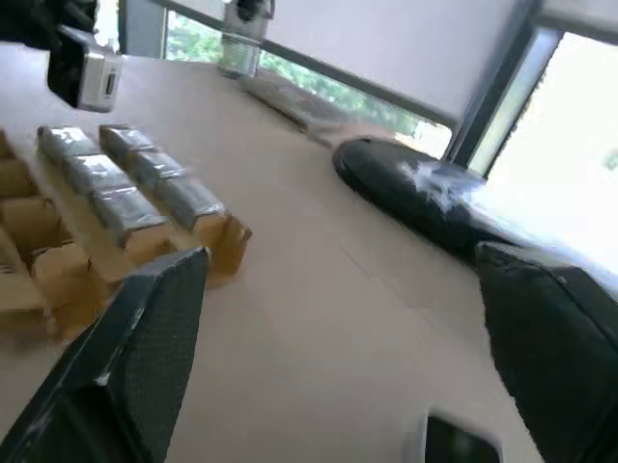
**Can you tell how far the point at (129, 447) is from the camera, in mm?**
Looking through the camera, the point at (129, 447) is about 61 mm away.

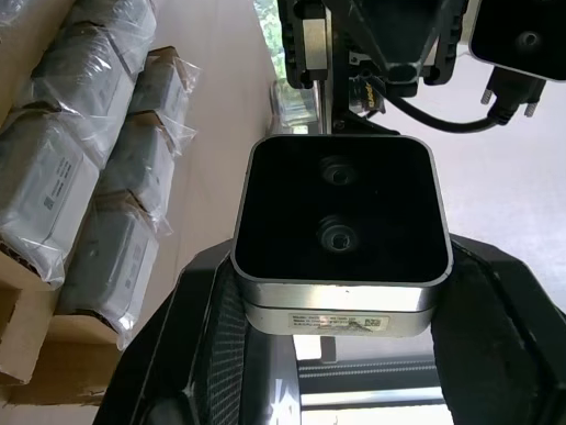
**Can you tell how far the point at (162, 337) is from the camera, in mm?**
Looking through the camera, the point at (162, 337) is about 66 mm away.

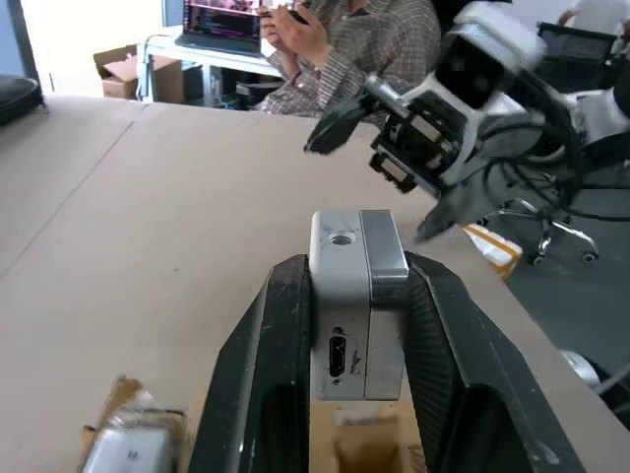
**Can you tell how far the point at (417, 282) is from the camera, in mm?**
Looking through the camera, the point at (417, 282) is about 81 mm away.

